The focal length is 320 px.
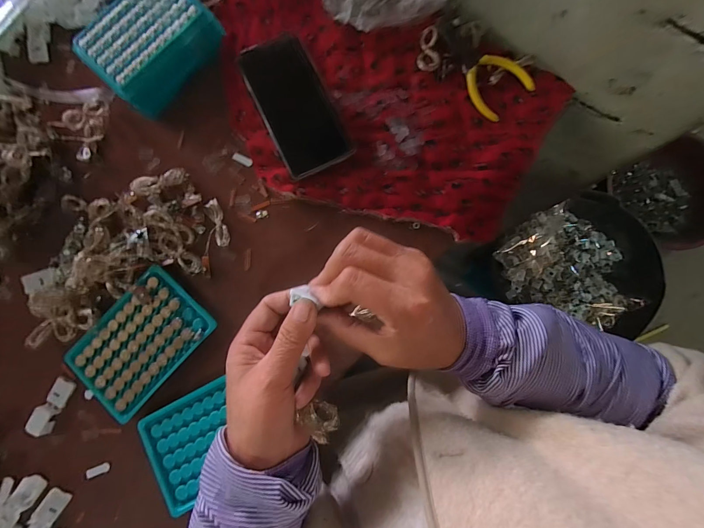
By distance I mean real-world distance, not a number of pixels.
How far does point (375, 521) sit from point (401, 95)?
15.92 inches

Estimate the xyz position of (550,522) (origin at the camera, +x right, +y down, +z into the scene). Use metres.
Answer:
(0.105, 0.136, 0.167)

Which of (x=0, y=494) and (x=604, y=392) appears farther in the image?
(x=0, y=494)

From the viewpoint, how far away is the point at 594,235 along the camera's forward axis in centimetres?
89.1

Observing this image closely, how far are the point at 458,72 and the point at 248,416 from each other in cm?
39.4

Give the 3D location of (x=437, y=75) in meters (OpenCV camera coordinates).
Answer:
(0.096, -0.210, 0.355)

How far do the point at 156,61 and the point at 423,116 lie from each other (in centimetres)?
29.2

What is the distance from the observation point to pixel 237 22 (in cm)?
37.8

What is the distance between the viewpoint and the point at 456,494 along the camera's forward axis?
20.1cm

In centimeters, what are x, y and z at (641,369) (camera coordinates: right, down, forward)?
(23.5, 8.6, 25.8)

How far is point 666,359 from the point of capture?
10.79 inches

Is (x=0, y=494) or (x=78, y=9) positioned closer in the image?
(x=0, y=494)

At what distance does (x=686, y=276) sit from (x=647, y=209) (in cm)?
39.4

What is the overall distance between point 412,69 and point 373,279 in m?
0.280

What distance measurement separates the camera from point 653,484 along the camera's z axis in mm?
166

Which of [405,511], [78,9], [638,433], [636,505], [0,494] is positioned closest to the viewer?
[636,505]

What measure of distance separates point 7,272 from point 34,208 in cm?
7.9

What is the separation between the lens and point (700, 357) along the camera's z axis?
270 millimetres

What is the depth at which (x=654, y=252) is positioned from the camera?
84.1 cm

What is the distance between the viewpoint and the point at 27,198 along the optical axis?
351 mm

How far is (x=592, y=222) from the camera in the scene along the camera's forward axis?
910mm

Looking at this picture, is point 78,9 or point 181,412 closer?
point 181,412

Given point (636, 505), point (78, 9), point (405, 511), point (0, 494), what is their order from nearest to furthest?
point (636, 505)
point (405, 511)
point (0, 494)
point (78, 9)
